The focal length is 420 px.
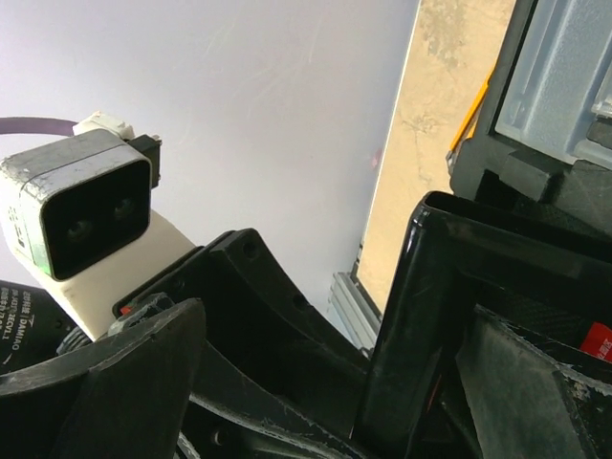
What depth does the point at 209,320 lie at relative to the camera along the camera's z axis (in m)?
0.162

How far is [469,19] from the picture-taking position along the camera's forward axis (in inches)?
17.97

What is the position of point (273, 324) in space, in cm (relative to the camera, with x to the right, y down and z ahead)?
(-1.3, 3.8, 16.7)

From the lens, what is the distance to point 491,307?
131mm

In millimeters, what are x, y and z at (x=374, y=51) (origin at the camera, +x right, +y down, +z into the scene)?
(105, -272, 630)

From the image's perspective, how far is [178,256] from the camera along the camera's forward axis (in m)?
0.181

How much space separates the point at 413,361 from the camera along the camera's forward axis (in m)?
0.123

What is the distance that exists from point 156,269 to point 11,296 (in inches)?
2.83

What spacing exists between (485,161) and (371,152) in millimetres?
582

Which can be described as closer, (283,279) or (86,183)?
(86,183)

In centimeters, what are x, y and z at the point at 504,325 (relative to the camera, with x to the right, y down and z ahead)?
(5.2, 2.5, 10.4)

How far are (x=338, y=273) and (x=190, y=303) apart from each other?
0.687 meters

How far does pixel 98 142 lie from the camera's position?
0.152 m

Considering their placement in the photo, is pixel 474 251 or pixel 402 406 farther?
pixel 402 406

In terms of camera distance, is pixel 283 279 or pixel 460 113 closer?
pixel 283 279

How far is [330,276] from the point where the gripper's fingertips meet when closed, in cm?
66.8

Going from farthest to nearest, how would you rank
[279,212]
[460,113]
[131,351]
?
[279,212]
[460,113]
[131,351]

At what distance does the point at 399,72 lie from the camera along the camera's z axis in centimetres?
65.0

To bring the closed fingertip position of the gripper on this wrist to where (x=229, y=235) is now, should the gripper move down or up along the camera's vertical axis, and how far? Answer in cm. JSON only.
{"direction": "up", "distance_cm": 2.6}

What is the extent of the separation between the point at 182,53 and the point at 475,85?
1.259 ft

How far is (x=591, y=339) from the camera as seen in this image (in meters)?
0.103

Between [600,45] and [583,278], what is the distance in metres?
0.059

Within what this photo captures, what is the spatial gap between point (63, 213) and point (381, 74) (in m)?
0.595

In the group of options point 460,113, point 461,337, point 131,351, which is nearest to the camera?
point 131,351

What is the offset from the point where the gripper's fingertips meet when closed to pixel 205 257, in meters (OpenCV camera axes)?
(-0.048, -0.017, 0.022)

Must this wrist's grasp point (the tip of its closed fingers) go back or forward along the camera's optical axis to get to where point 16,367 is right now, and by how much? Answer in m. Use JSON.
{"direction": "forward", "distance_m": 0.033}

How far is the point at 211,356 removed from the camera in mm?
146
